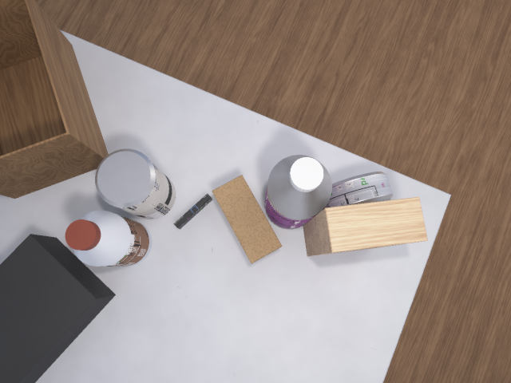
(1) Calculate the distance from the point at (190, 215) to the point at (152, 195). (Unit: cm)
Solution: 9.3 centimeters
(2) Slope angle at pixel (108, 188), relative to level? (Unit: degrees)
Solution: 0°
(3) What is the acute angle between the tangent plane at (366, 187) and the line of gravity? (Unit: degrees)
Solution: 87°
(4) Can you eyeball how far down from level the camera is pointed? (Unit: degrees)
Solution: 80°
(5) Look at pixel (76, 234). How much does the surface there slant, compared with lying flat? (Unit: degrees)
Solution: 0°
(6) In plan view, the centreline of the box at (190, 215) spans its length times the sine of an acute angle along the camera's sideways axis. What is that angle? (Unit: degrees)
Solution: 47°
